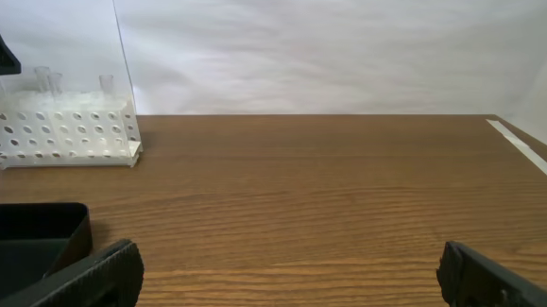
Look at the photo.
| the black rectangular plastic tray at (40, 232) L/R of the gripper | Left. |
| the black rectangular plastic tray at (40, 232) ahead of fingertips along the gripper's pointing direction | 0.169 m. |
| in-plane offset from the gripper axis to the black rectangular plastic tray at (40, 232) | 0.262 m left, 0.140 m down. |
